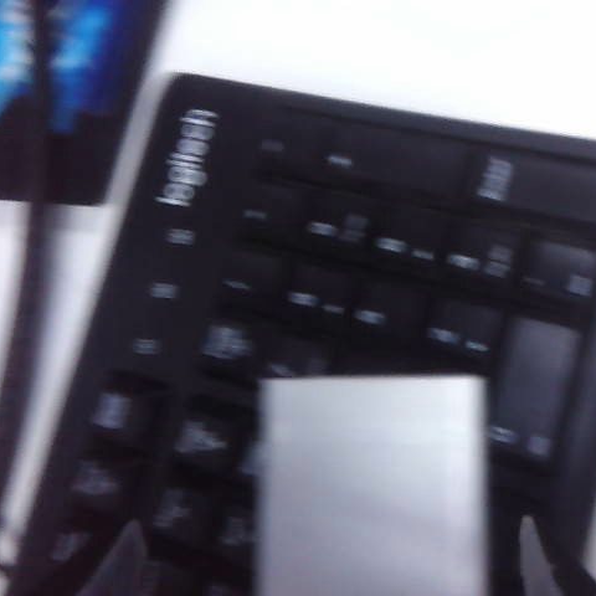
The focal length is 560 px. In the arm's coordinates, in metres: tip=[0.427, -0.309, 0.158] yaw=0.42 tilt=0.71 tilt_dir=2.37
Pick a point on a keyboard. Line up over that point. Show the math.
Keyboard: at (309, 236)
Going straight down, the gripper lands at: (345, 513)
Gap right in the picture ≈ -0.024 m
Gap up in the picture ≈ 0.061 m
Picture right, in the arm's axes = (cos(yaw), sin(yaw)) = (cos(0.42), sin(0.42)) = (0.913, 0.408)
Picture up, in the arm's axes = (-sin(yaw), cos(yaw)) = (-0.408, 0.913)
Move = gap right × picture right + gap up × picture up = -0.024 × (0.913, 0.408) + 0.061 × (-0.408, 0.913) = (-0.047, 0.046) m
Goal = tip + move = (0.427, -0.309) + (-0.047, 0.046) = (0.380, -0.263) m
Distance to move = √((-0.047)² + 0.046²) = 0.066 m
Lined up to begin with (within 0.02 m)? 0.066 ≥ 0.02, so no
